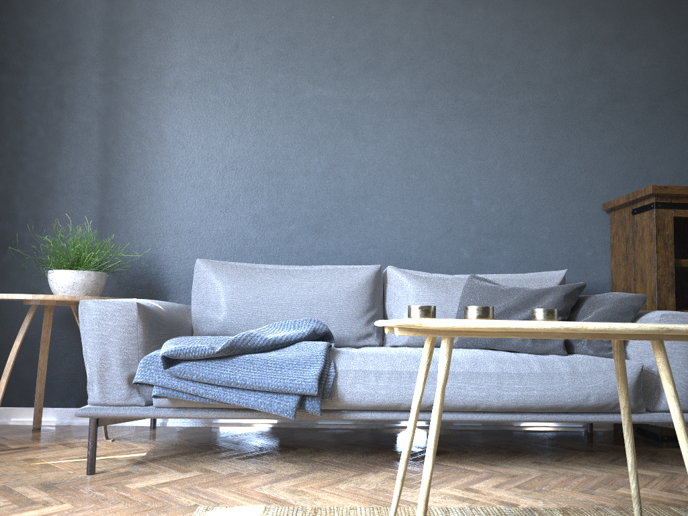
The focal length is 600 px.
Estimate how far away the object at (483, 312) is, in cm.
147.4
